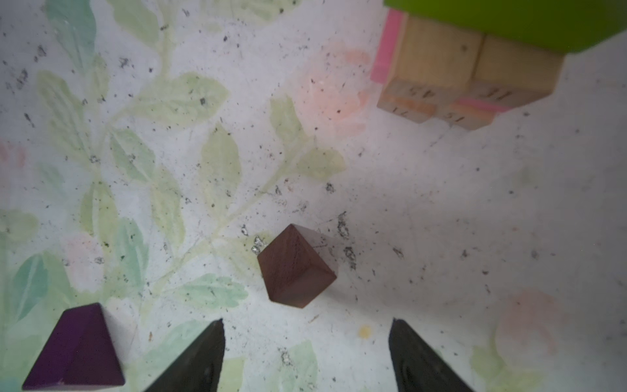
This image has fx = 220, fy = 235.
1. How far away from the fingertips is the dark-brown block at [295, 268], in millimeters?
28 mm
